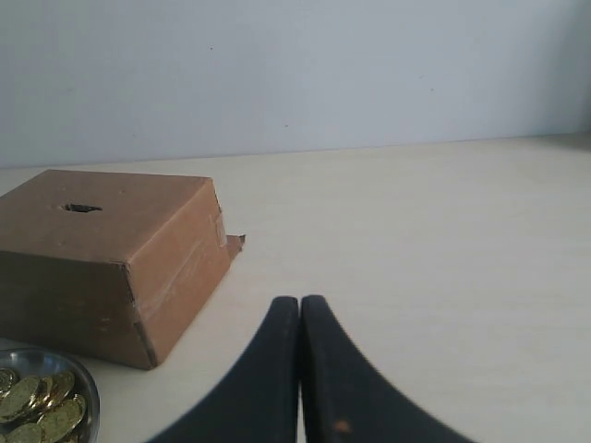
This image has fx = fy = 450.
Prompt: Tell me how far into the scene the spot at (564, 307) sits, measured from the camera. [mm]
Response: Depth: 369mm.

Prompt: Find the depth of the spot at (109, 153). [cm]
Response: Somewhere near 74.0cm.

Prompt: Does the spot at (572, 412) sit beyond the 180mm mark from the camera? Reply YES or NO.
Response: YES

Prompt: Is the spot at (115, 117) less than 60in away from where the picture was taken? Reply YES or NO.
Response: YES

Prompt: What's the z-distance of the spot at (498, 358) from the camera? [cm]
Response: 33.5cm or so.

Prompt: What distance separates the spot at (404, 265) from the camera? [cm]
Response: Close to 43.6cm.

